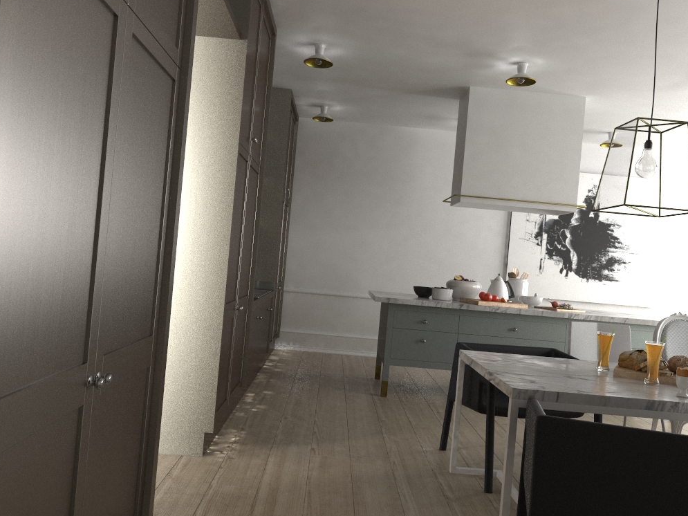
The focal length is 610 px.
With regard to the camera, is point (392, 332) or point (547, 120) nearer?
point (392, 332)

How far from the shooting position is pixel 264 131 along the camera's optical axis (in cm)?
384

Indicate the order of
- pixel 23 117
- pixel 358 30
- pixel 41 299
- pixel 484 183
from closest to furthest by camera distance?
pixel 23 117, pixel 41 299, pixel 358 30, pixel 484 183

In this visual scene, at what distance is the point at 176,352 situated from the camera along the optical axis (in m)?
2.83

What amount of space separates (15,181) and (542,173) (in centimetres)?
430

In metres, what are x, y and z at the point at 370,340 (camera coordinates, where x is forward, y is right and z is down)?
(6.26, 0.27, 0.84)

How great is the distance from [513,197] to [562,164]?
1.50 ft

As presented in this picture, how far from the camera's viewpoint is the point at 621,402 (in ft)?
6.79

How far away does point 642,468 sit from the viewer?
1569mm

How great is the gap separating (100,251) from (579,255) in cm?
575

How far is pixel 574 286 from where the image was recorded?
20.6ft

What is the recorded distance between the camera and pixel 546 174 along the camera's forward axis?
15.5 ft

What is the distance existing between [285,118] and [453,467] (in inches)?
131

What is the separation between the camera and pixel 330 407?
3.99m

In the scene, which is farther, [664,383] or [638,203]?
[638,203]

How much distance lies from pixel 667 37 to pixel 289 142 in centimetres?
324

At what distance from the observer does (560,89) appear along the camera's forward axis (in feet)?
15.1

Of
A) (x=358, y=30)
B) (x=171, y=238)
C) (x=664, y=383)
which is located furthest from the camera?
(x=358, y=30)

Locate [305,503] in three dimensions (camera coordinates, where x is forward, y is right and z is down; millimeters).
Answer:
(2395, -148, 958)

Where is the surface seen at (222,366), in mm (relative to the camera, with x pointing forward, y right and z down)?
(3105, -616, 551)

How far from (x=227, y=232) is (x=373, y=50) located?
193cm

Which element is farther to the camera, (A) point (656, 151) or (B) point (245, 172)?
(A) point (656, 151)

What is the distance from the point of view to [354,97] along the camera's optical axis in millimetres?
5336
